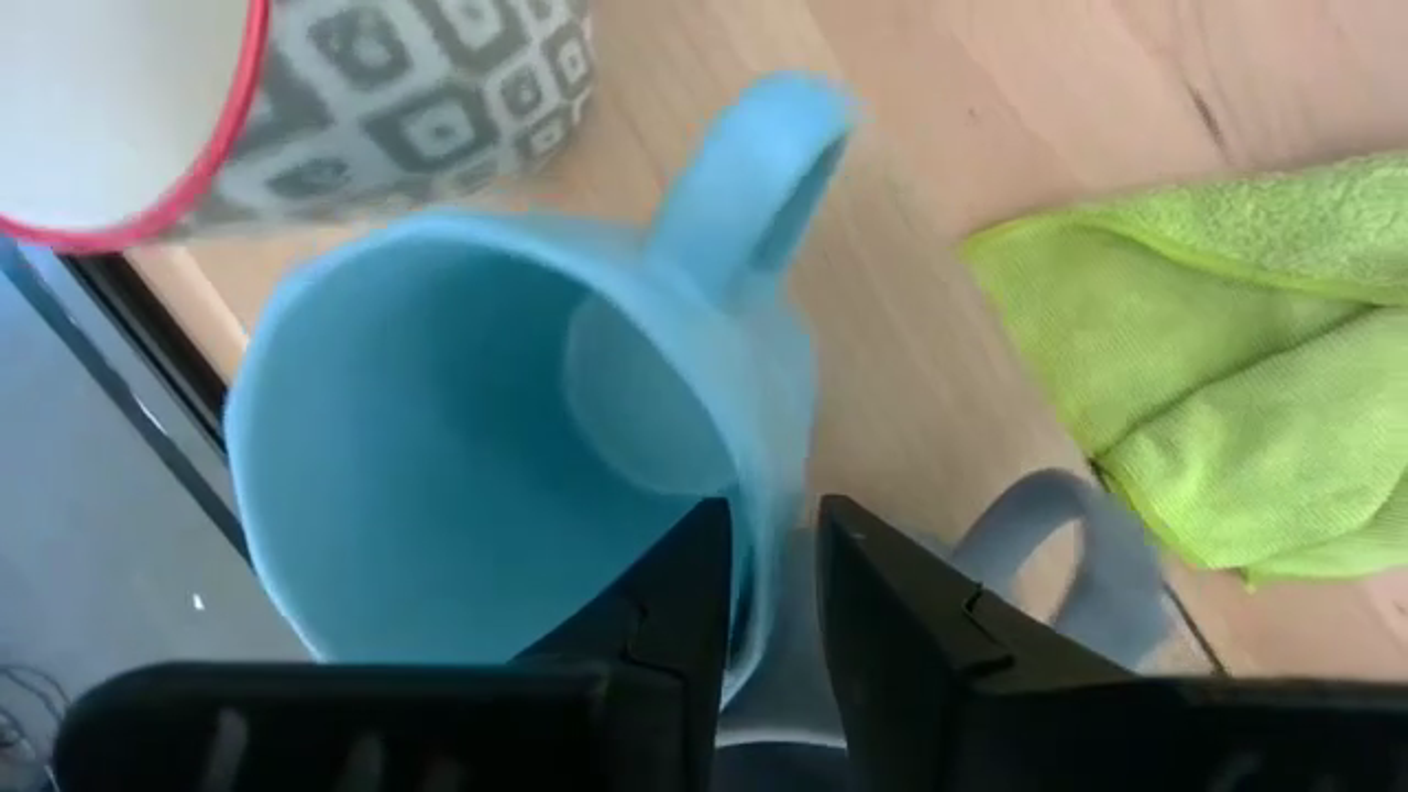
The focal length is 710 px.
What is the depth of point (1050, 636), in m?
0.063
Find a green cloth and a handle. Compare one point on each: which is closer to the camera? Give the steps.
Green cloth: pixel (1200, 300), depth ≈ 27.1 cm
Handle: pixel (744, 194), depth ≈ 9.8 cm
Compare the depths: 9.8 < 27.1
Closer to the camera: handle
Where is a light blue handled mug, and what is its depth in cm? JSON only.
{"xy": [531, 375], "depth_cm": 15.8}
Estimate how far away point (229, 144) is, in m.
0.086
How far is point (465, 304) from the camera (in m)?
0.131
